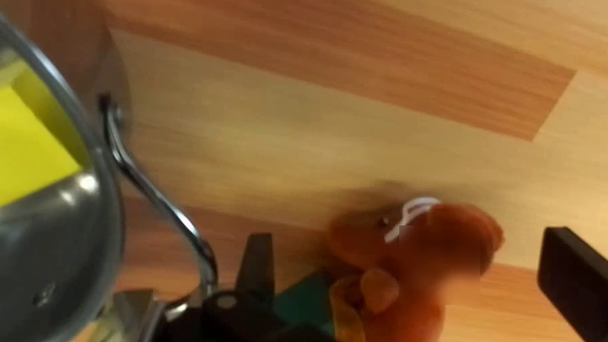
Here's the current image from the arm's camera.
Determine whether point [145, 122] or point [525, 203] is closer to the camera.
point [145, 122]

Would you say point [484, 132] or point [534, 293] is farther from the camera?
point [534, 293]

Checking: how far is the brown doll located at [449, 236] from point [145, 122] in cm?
11.3

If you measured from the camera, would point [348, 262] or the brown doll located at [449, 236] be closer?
brown doll located at [449, 236]

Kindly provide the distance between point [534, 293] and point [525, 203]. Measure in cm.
5.7

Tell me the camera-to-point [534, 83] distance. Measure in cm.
17.1

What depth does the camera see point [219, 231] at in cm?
19.4

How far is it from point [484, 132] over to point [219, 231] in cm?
10.7

